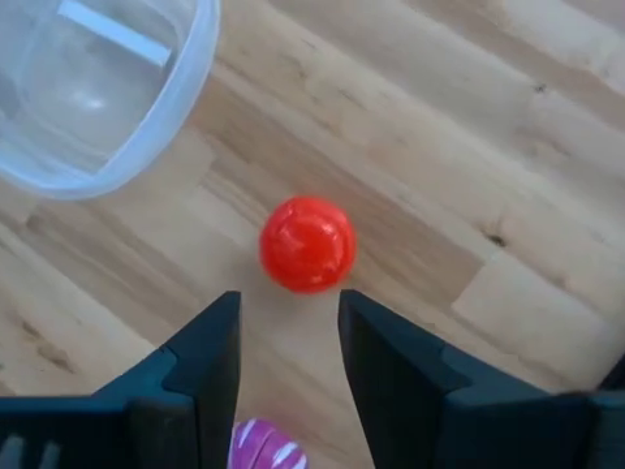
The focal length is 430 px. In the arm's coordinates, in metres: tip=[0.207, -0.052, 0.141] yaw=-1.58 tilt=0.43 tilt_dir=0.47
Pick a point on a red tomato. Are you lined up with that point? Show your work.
Red tomato: at (306, 244)
Spot straight below the gripper: (320, 277)
Error right in the picture ~ -0.006 m
Error up in the picture ~ 0.017 m
Picture right, in the arm's axes = (cos(yaw), sin(yaw)) = (cos(-1.58), sin(-1.58)) = (-0.009, -1.000)
Picture up, in the arm's axes = (-sin(yaw), cos(yaw)) = (1.000, -0.009)
Move = error right * picture right + error up * picture up = -0.006 * (-0.009, -1.000) + 0.017 * (1.000, -0.009) = (0.017, 0.006) m
Goal = tip + move = (0.207, -0.052) + (0.017, 0.006) = (0.224, -0.046) m
Distance to move = sqrt(0.017**2 + 0.006**2) = 0.018 m
Lined up (within 0.02 m)? 0.018 < 0.02, so yes
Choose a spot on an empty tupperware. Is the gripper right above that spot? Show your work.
Empty tupperware: at (60, 80)
Spot straight below the gripper: (320, 277)
Error right in the picture ~ -0.178 m
Error up in the picture ~ 0.129 m
Picture right, in the arm's axes = (cos(yaw), sin(yaw)) = (cos(-1.58), sin(-1.58)) = (-0.009, -1.000)
Picture up, in the arm's axes = (-sin(yaw), cos(yaw)) = (1.000, -0.009)
Move = error right * picture right + error up * picture up = -0.178 * (-0.009, -1.000) + 0.129 * (1.000, -0.009) = (0.131, 0.177) m
Goal = tip + move = (0.207, -0.052) + (0.131, 0.177) = (0.338, 0.125) m
Distance to move = sqrt(0.131**2 + 0.177**2) = 0.220 m
Lined up (within 0.02 m)? 0.220 >= 0.02, so no
